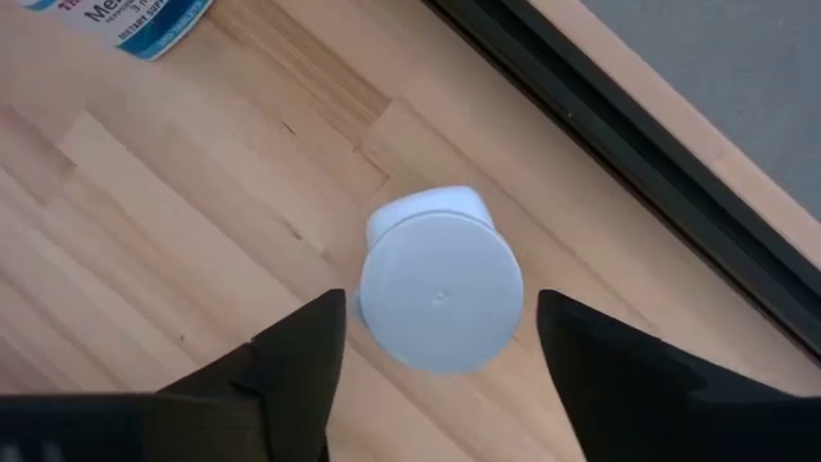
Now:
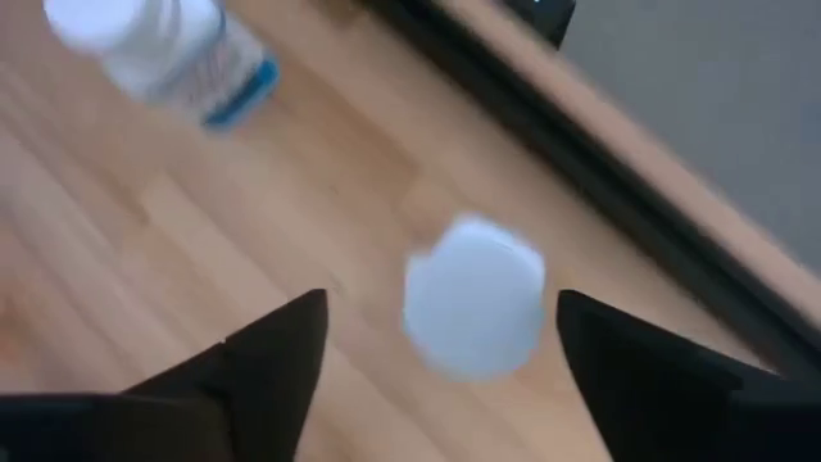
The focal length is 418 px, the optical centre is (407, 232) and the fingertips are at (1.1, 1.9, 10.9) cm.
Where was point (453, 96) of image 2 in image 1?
[425, 13]
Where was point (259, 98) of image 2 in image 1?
[192, 17]
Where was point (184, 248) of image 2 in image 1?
[118, 198]
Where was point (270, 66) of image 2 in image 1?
out of view
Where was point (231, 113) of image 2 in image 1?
[159, 37]
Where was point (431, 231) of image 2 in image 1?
[401, 172]
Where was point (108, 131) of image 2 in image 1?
[8, 59]
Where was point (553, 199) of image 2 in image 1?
[537, 134]
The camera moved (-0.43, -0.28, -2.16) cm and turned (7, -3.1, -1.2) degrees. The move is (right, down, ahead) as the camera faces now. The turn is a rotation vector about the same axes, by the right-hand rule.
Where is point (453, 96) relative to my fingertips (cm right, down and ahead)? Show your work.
Same point in image 1: (425, 13)
Lens distortion: small
Without the rotation = (425, 13) rotated by (-7, 3.1, 1.2) degrees = (450, 74)
Disparity in y = 74 - 96 = -22 px
Pixels from centre = 74 - 232 = -158 px
Depth = (focal length * move down - pixels from centre * move ahead) / disparity = (418 * (-0.28) - (-158) * (-2.16)) / (-22) = (-117.04 - 341.28) / (-22) = -458.32 / (-22) = 20.8 cm
Right of the camera = (x - centre x) * depth / focal length = (453 - 407) * 20.8 / 418 = 2.3 cm
Down from the camera = (y - centre y) * depth / focal length = (96 - 232) * 20.8 / 418 = -6.8 cm
Offset = (right, down, depth) - fingertips = (2.3, -6.8, 20.8) - (1.1, 1.9, 10.9) = (1.2, -8.7, 9.9) cm
Would the fingertips close on that exact spot? no
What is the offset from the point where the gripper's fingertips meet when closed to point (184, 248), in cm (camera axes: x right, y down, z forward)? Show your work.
Same point in image 1: (118, 198)
Lens distortion: small
Without the rotation = (118, 198) rotated by (-7, 3.1, 1.2) degrees = (151, 244)
Disparity in x = 151 - 184 = -33 px
Pixels from centre = 151 - 407 = -256 px
Depth = (focal length * move right - pixels from centre * move ahead) / disparity = (418 * (-0.43) - (-256) * (-2.16)) / (-33) = (-179.74 - 552.96) / (-33) = -732.7 / (-33) = 22.2 cm
Right of the camera = (x - centre x) * depth / focal length = (184 - 407) * 22.2 / 418 = -11.8 cm
Down from the camera = (y - centre y) * depth / focal length = (248 - 232) * 22.2 / 418 = 0.8 cm
Offset = (right, down, depth) - fingertips = (-11.8, 0.8, 22.2) - (1.1, 1.9, 10.9) = (-12.9, -1.1, 11.3) cm
Would the fingertips close on that exact spot? no
